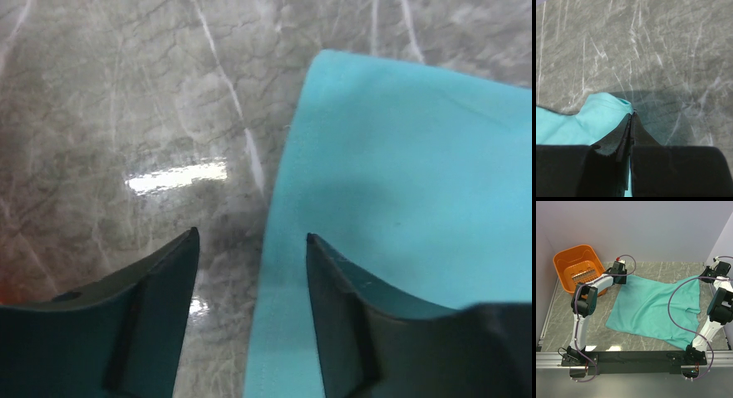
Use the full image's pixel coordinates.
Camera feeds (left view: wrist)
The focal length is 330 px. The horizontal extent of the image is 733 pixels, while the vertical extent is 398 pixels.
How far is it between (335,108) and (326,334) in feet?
0.366

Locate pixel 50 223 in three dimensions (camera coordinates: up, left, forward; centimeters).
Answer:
(-1.2, 11.2, 16.8)

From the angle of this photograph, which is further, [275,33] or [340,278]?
[275,33]

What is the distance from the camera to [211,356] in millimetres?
179

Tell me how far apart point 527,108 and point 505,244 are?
0.073 metres

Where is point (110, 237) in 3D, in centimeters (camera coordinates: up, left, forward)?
(-1.9, 8.1, 17.0)

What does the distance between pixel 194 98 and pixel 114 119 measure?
42mm

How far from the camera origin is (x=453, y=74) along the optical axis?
167mm

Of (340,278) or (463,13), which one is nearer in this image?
(340,278)

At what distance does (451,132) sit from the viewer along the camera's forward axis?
169 mm

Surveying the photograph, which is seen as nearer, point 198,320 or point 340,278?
point 340,278

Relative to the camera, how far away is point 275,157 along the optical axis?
16.9cm

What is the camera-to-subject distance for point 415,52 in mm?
166

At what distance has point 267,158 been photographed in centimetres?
16.9

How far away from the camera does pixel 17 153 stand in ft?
0.535

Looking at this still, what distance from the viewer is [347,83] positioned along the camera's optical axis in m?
0.165
